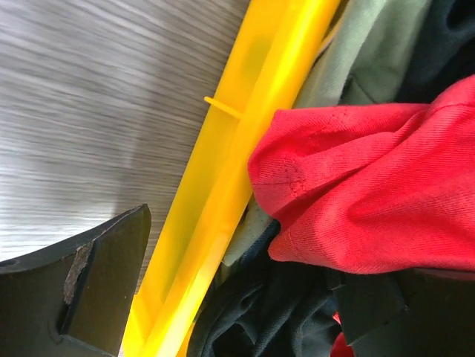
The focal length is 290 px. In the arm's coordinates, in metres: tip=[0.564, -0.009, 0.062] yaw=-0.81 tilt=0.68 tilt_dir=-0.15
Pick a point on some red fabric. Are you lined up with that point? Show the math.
Red fabric: pixel (367, 186)
Where the gripper would land if lowered straight down: (233, 213)
Offset right in the picture ≈ 0.008 m
Offset up in the picture ≈ 0.043 m
Picture right, in the arm's axes = (cos(yaw), sin(yaw)) = (cos(-0.81), sin(-0.81)) = (0.689, -0.724)
Picture up, in the arm's axes = (-sin(yaw), cos(yaw)) = (0.724, 0.689)
Move = offset right × picture right + offset up × picture up = 0.008 × (0.689, -0.724) + 0.043 × (0.724, 0.689) = (0.037, 0.024) m
Goal = tip + move = (0.564, -0.009) + (0.037, 0.024) = (0.601, 0.015) m
Length of the move = √(0.037² + 0.024²) = 0.044 m
Lined up (within 0.02 m)? 0.044 ≥ 0.02, so no
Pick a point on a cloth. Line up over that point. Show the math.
Cloth: pixel (454, 51)
Where the gripper would land if lowered straight down: (233, 213)
Offset right in the picture ≈ 0.067 m
Offset up in the picture ≈ 0.077 m
Picture right, in the arm's axes = (cos(yaw), sin(yaw)) = (cos(-0.81), sin(-0.81)) = (0.689, -0.724)
Picture up, in the arm's axes = (-sin(yaw), cos(yaw)) = (0.724, 0.689)
Move = offset right × picture right + offset up × picture up = 0.067 × (0.689, -0.724) + 0.077 × (0.724, 0.689) = (0.102, 0.005) m
Goal = tip + move = (0.564, -0.009) + (0.102, 0.005) = (0.666, -0.004) m
Length of the move = √(0.102² + 0.005²) = 0.102 m
Lined up before moving (within 0.02 m)? 0.102 ≥ 0.02, so no
